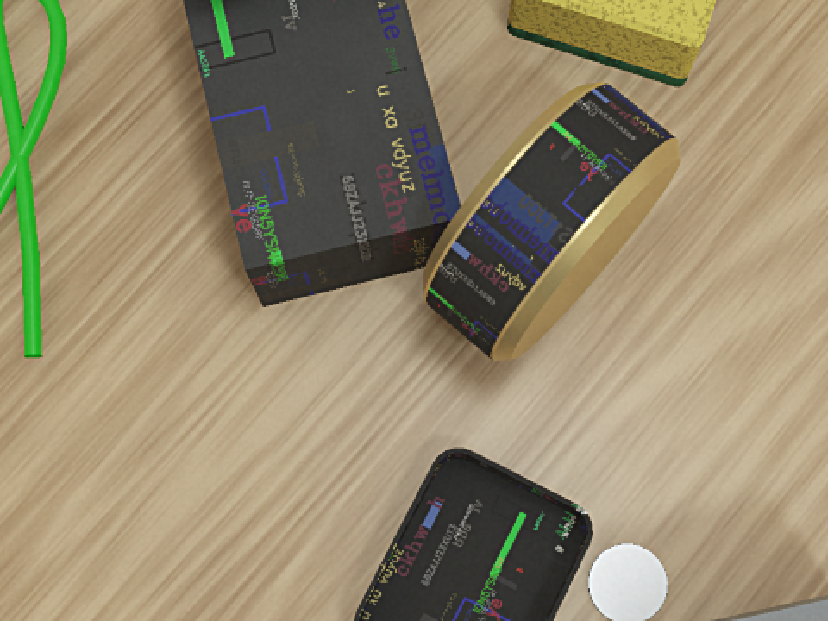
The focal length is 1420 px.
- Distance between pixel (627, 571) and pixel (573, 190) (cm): 12.9
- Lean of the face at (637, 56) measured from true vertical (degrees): 1
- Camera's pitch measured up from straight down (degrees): 14
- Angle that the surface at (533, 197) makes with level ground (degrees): 14
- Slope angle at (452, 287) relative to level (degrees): 65
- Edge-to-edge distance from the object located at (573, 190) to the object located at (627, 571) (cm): 6.7
